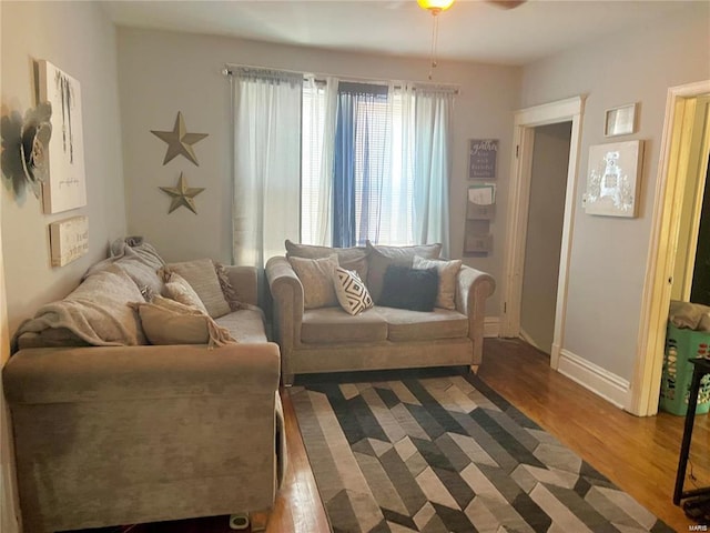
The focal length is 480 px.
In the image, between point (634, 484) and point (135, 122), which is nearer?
point (634, 484)

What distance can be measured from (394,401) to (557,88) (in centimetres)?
283

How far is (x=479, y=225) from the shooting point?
4.59 meters

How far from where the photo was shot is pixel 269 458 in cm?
198

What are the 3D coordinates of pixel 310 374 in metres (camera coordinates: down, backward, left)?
(0.82, -3.65, 0.34)

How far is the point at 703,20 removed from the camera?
274 cm

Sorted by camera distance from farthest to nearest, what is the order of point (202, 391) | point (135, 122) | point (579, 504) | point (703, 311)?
1. point (135, 122)
2. point (703, 311)
3. point (579, 504)
4. point (202, 391)

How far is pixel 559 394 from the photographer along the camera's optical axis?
137 inches

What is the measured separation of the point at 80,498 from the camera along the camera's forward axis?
72.3 inches

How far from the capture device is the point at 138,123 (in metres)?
3.76

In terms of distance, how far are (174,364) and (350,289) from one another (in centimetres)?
196

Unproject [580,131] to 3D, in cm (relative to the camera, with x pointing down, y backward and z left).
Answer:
(-102, -368, -171)

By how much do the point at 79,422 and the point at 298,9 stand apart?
2.66 meters

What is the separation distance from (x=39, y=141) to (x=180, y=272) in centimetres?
155

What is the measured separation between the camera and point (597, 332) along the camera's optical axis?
3.54 m

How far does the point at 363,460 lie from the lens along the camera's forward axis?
2.54 meters

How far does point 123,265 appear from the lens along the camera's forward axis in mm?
2779

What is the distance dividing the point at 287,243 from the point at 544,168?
8.38ft

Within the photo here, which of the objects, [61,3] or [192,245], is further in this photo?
[192,245]

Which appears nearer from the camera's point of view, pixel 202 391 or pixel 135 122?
pixel 202 391

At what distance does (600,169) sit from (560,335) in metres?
1.34

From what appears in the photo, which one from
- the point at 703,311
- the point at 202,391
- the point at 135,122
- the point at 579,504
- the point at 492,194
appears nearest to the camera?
the point at 202,391

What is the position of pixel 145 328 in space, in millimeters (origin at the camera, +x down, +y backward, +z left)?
(262, -2059, 889)
